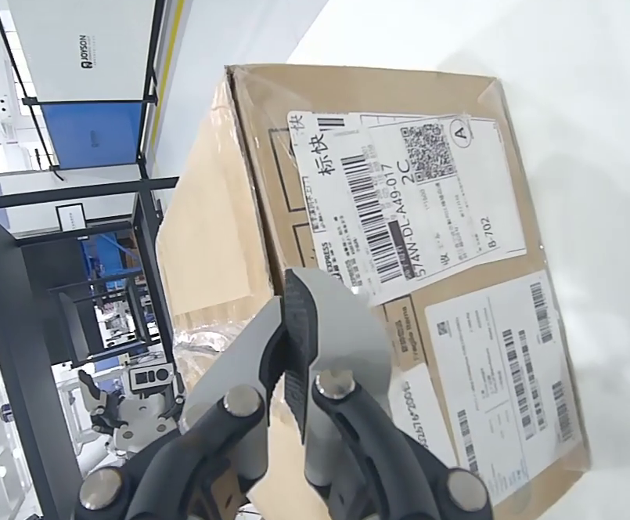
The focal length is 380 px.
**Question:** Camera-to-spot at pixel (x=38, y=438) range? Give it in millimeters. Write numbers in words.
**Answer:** six hundred seventy-four millimetres

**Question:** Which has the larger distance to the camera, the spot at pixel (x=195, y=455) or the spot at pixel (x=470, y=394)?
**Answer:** the spot at pixel (x=470, y=394)

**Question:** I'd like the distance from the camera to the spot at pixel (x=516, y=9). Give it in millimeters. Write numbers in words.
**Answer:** two hundred four millimetres

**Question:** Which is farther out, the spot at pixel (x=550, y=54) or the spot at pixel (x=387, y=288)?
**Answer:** the spot at pixel (x=550, y=54)

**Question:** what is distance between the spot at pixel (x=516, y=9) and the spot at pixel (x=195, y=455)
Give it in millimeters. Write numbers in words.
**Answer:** two hundred fifty-four millimetres

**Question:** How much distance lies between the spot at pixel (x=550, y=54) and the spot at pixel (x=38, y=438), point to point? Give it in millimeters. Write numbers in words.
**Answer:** nine hundred eighteen millimetres

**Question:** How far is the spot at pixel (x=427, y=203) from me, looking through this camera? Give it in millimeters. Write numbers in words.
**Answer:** one hundred eighty-five millimetres

